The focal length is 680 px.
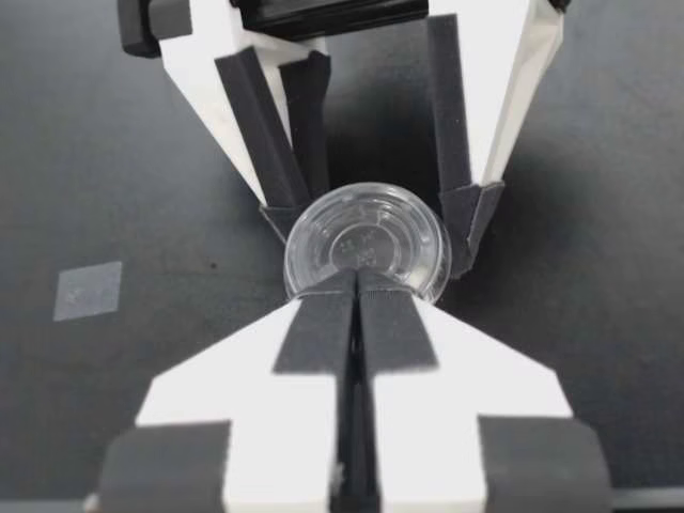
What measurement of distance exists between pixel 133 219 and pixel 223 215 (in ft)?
0.114

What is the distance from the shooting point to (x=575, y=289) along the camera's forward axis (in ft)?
0.681

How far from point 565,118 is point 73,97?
197 mm

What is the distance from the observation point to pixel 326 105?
0.849 feet

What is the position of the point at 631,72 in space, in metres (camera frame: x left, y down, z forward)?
(-0.096, -0.065, 0.244)

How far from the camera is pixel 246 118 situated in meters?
0.171

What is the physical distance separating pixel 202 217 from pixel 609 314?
0.459 feet

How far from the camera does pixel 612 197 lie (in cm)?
22.0

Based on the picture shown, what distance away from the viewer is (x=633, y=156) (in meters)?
0.227

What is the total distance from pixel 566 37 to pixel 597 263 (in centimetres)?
9.6

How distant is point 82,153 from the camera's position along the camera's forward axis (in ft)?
0.876

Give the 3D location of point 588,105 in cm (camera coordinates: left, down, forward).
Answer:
(-7.9, -5.2, 23.9)

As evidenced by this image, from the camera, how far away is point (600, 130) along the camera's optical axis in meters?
0.234

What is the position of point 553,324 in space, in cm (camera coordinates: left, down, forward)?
(-5.7, 2.1, 20.3)

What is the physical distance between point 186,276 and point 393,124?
0.091 m

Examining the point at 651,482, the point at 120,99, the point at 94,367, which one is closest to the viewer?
the point at 651,482

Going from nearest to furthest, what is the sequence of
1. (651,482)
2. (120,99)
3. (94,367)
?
(651,482) → (94,367) → (120,99)

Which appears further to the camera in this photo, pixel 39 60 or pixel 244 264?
pixel 39 60

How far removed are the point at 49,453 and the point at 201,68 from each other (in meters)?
0.128

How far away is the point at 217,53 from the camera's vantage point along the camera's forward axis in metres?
0.165

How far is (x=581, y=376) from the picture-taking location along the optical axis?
0.195 m

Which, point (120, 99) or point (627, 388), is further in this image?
point (120, 99)

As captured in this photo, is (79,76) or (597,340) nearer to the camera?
(597,340)
